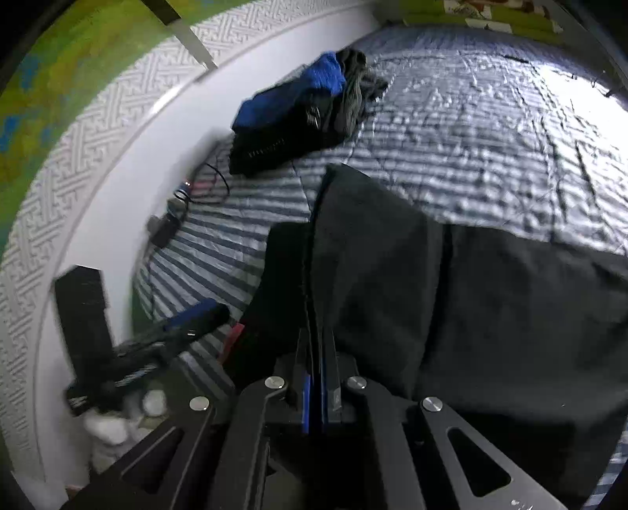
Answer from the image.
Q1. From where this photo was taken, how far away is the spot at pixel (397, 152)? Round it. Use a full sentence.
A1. The distance from the camera to the spot at pixel (397, 152) is 26 centimeters.

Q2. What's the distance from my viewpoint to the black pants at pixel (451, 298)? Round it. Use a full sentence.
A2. In camera coordinates, the black pants at pixel (451, 298) has a depth of 15 centimeters.

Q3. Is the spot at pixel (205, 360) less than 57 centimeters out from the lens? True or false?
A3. True

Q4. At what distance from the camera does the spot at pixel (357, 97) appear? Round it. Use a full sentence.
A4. From the viewpoint of this photo, the spot at pixel (357, 97) is 30 centimeters away.

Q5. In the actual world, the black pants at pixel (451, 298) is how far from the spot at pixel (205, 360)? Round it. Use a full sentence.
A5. A straight line from the black pants at pixel (451, 298) to the spot at pixel (205, 360) would be 25 centimeters long.

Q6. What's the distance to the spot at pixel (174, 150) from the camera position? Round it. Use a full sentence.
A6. The spot at pixel (174, 150) is at a depth of 50 centimeters.

